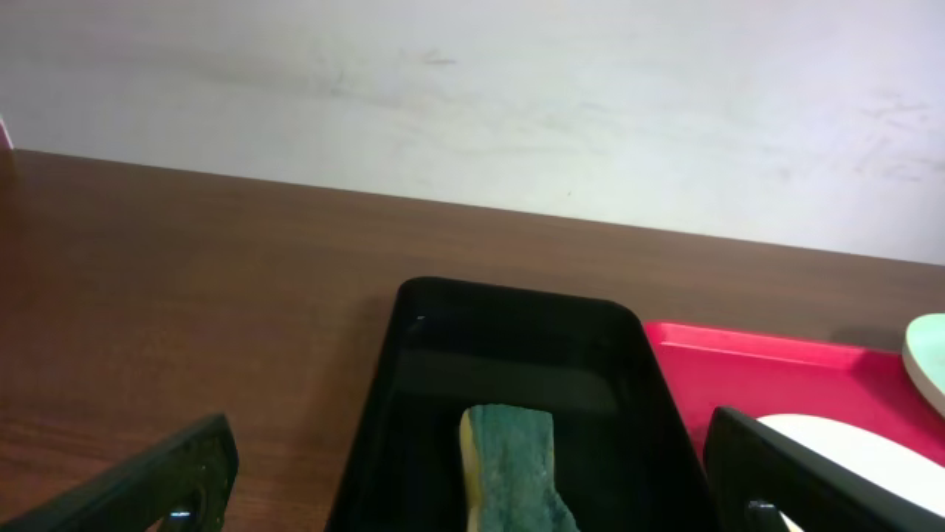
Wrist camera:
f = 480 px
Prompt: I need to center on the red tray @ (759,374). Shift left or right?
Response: Right.

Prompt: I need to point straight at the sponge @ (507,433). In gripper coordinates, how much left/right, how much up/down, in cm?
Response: 1.9 centimetres to the right, then 13.2 centimetres down.

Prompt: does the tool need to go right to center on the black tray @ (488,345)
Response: Yes.

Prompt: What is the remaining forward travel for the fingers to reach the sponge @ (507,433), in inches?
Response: ~5.2 inches.

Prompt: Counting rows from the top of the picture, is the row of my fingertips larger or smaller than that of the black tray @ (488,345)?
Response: Larger.

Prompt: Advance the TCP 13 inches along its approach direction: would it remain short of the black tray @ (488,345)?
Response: No.

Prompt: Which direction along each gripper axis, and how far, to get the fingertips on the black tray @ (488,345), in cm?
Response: 1.1 centimetres to the right, then 15.1 centimetres down, then 24.5 centimetres forward.

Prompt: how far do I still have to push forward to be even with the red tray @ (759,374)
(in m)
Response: ~0.248 metres.

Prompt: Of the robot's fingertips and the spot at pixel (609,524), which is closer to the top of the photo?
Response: The robot's fingertips.

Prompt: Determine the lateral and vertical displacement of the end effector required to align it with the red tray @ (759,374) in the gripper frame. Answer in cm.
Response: 23.9 centimetres to the right, then 18.4 centimetres down.

